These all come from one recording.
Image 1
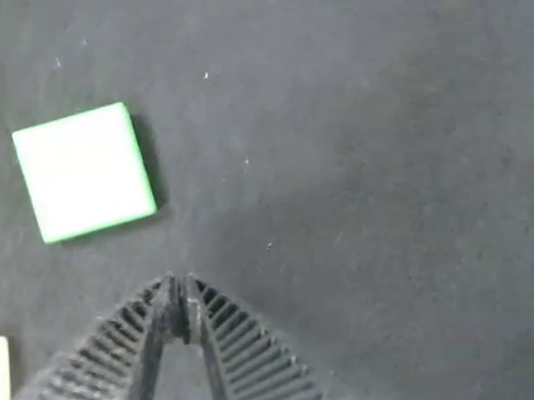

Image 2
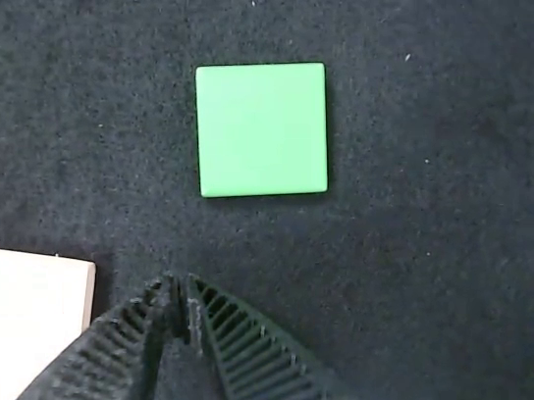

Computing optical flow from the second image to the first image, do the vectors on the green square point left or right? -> Left
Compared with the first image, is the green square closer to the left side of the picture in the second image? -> No
